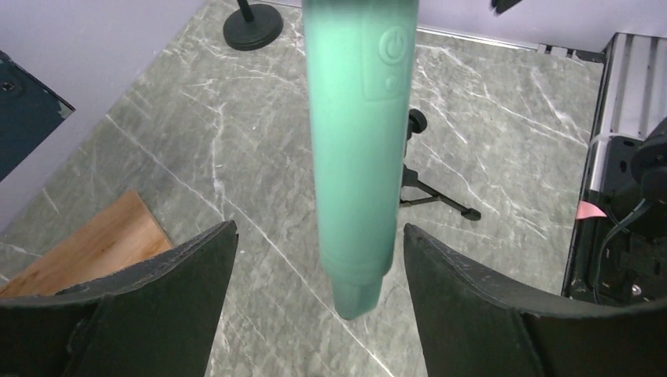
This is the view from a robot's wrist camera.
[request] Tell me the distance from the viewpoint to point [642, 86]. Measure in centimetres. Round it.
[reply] 45 centimetres
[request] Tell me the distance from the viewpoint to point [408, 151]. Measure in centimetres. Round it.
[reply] 45 centimetres
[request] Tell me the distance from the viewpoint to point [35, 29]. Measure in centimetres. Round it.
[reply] 46 centimetres
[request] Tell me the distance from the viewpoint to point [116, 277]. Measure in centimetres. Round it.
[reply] 9 centimetres
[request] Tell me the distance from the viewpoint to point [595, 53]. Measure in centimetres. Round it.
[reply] 50 centimetres
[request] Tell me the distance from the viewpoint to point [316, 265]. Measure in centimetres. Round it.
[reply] 40 centimetres
